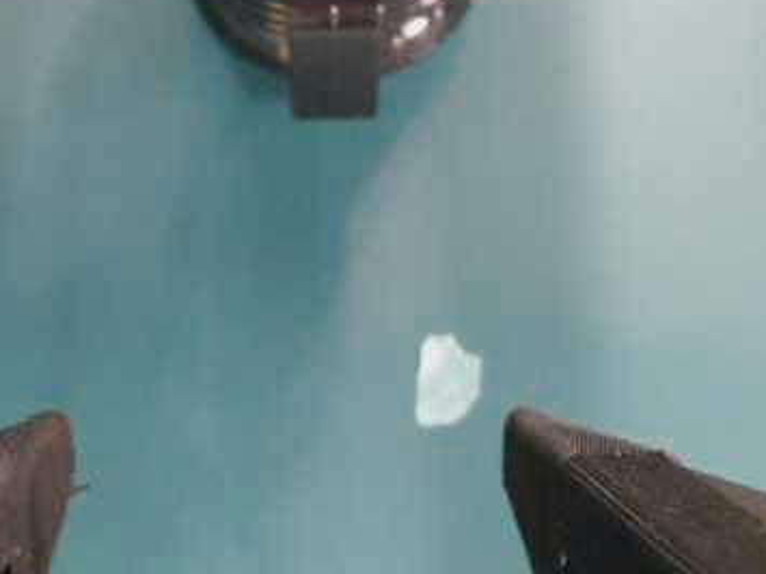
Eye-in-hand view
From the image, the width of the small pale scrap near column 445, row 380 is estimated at 0.013 m.
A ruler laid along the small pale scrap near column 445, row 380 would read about 0.019 m.
